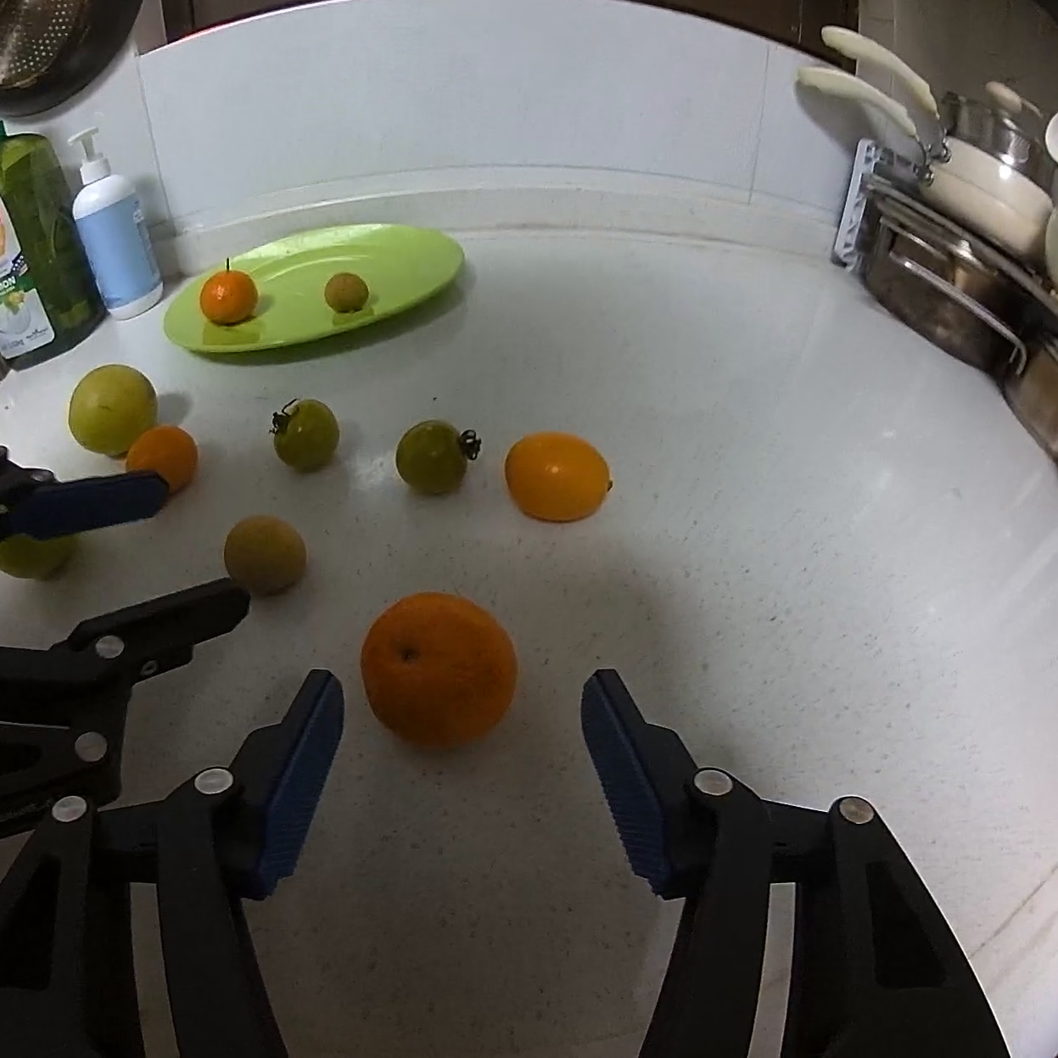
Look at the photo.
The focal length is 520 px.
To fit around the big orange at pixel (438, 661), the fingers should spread 1.5 inches.
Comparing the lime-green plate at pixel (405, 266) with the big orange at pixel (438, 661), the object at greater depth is the lime-green plate.
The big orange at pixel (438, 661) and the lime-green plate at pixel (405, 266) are 12.7 inches apart.
